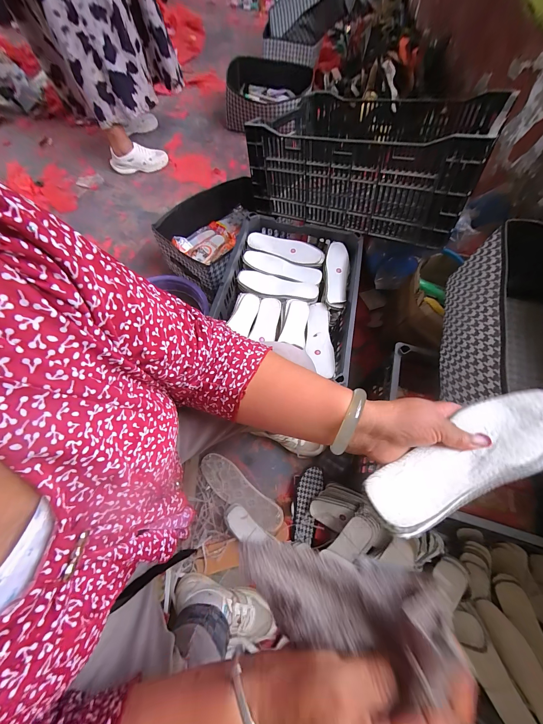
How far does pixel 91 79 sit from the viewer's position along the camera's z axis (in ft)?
3.643

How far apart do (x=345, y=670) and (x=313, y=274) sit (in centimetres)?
75.0

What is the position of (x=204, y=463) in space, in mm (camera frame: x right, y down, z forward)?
(-189, 288, 740)

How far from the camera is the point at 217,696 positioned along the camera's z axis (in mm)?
194

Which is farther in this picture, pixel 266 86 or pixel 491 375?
pixel 266 86

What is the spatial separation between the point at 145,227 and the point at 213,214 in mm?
415

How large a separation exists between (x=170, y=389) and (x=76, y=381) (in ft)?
0.391

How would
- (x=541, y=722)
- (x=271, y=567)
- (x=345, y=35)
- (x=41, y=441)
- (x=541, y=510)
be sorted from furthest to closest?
(x=345, y=35) > (x=541, y=510) > (x=541, y=722) > (x=271, y=567) > (x=41, y=441)

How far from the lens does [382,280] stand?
835 mm

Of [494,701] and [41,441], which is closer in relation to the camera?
[41,441]

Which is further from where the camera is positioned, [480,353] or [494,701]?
[494,701]

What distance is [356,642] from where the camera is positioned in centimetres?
19.9

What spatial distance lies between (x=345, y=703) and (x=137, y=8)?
204.7cm

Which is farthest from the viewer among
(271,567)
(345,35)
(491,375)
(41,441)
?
(345,35)

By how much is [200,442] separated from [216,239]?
0.861 metres

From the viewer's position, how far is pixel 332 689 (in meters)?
0.173

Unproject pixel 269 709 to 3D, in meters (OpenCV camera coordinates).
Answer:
(-0.002, 0.239, 0.181)

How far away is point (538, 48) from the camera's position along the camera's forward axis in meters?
0.889

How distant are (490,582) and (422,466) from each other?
0.627m

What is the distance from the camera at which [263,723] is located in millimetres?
179

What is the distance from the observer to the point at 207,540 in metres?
0.673

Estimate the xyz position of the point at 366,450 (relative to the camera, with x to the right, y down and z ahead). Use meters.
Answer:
(0.098, 0.092, 0.272)

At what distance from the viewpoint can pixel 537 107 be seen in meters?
0.835
